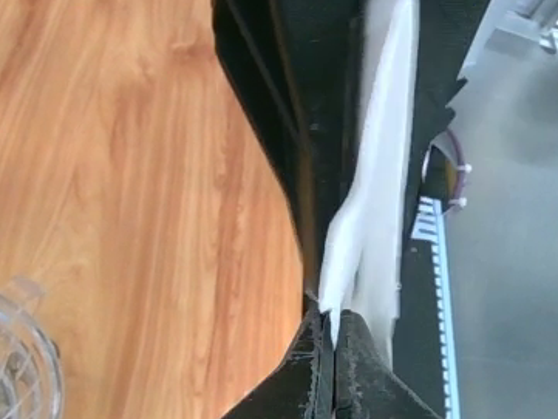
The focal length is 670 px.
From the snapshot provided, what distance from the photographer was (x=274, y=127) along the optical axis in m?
0.178

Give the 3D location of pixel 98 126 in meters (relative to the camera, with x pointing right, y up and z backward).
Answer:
(-0.146, 0.067, -0.563)

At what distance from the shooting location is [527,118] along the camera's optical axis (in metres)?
0.731

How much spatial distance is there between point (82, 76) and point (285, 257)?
23.0 cm

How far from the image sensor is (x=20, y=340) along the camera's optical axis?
293 millimetres

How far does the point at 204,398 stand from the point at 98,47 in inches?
12.77

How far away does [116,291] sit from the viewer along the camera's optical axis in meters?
0.492

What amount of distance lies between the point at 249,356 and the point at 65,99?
0.852ft

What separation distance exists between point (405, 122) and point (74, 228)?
41.4 centimetres

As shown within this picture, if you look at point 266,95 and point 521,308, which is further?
point 521,308

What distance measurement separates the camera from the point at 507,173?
2.210 ft

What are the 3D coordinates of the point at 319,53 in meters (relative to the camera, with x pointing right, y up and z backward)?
(0.008, 0.030, -0.132)

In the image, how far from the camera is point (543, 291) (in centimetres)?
60.5

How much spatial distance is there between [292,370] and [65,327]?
0.394 meters

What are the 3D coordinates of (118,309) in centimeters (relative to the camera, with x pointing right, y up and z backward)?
(-11.3, -7.2, -48.5)

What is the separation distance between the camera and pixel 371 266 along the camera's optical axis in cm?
14.3

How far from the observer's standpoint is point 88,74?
23.14 inches

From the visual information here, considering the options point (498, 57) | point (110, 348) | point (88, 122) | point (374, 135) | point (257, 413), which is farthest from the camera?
point (498, 57)

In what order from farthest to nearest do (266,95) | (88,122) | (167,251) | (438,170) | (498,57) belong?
(498,57)
(438,170)
(88,122)
(167,251)
(266,95)

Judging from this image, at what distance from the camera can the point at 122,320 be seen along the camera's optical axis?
48.1 centimetres

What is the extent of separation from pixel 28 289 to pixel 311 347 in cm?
40.1

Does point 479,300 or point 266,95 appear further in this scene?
point 479,300
